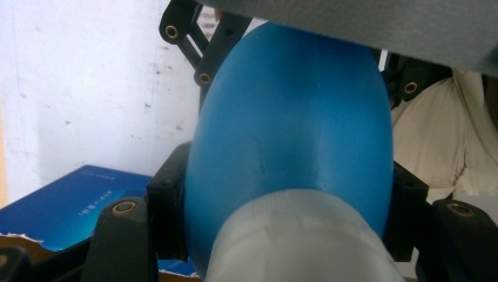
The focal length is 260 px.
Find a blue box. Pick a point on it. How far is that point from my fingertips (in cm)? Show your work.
Where the fingertips would meet: at (271, 158), depth ≈ 11.4 cm
Blue box: at (75, 203), depth ≈ 27.9 cm
Ahead = object depth - fingertip depth = 27.9 - 11.4 = 16.5 cm
Right of the fingertips ≈ -20.1 cm
Down from the fingertips ≈ 6.2 cm
Total distance = √(ahead² + right² + down²) = √(16.5² + (-20.1)² + 6.2²) = 26.7 cm
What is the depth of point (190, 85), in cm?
33.4
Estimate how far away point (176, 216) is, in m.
0.074
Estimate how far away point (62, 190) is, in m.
0.300
